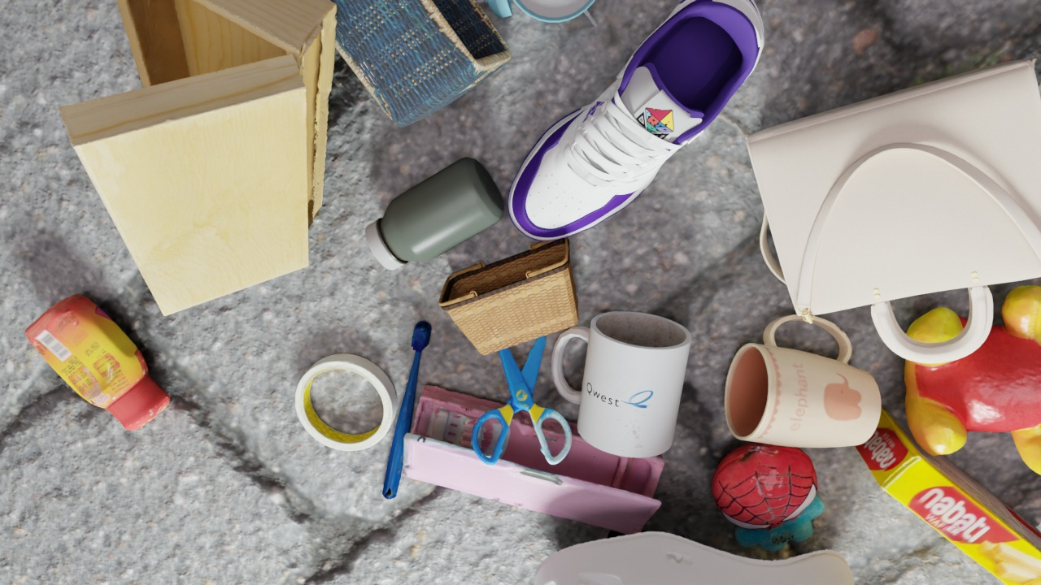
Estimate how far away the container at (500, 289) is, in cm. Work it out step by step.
Opposite edges: (439, 305), (571, 263)
Physical span parallel to the image plane ≈ 11.7 cm
Span in pixels = sqrt((571 - 439)^2 + (305 - 263)^2) = 139 px
Focal length ≈ 750 px
Distance = focal length * physical span / span in pixels = 750 * 11.7 / 139 = 63.1 cm
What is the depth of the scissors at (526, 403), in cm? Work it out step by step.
Opposite edges: (545, 337), (546, 460)
Physical span parallel to the image plane ≈ 10.6 cm
Span in pixels = sqrt((546 - 545)^2 + (460 - 337)^2) = 123 px
Distance = focal length * physical span / span in pixels = 750 * 10.6 / 123 = 64.6 cm
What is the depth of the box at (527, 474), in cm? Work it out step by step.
Opposite edges: (406, 436), (660, 503)
Physical span parallel to the image plane ≈ 23.7 cm
Span in pixels = sqrt((660 - 406)^2 + (503 - 436)^2) = 263 px
Distance = focal length * physical span / span in pixels = 750 * 23.7 / 263 = 67.6 cm
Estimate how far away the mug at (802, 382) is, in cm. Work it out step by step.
Opposite edges: (724, 391), (880, 392)
Physical span parallel to the image plane ≈ 13.0 cm
Span in pixels = sqrt((880 - 724)^2 + (392 - 391)^2) = 156 px
Distance = focal length * physical span / span in pixels = 750 * 13.0 / 156 = 62.5 cm
